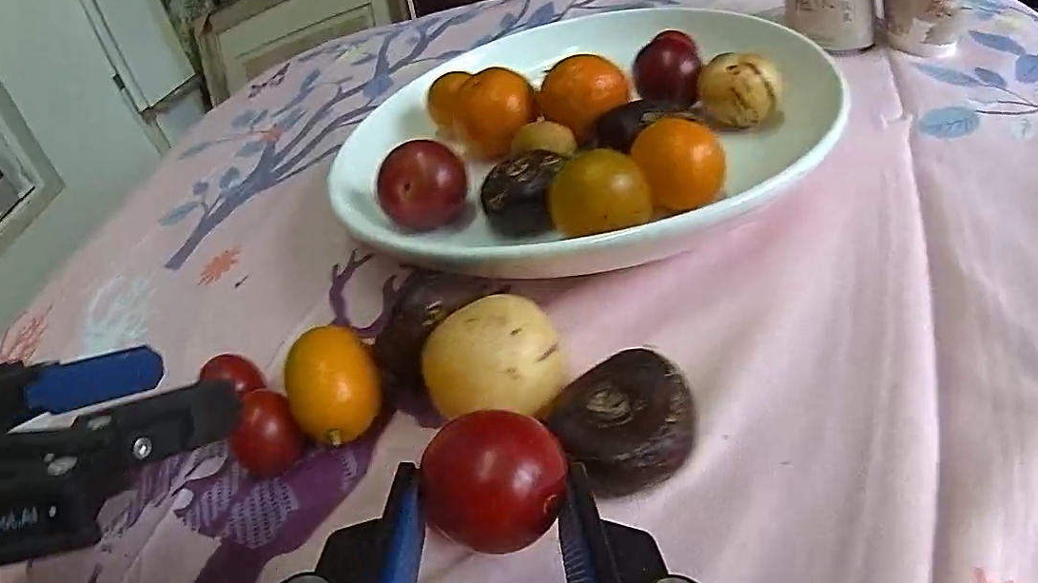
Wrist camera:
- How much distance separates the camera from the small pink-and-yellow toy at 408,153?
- The camera can't see the small pink-and-yellow toy from here.
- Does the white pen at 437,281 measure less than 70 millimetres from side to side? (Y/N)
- This image doesn't seem to have a white pen in it.
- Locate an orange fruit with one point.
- 333,385
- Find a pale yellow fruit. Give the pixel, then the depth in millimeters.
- 495,357, 162 millimetres
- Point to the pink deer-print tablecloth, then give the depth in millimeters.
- 966,352, 140 millimetres
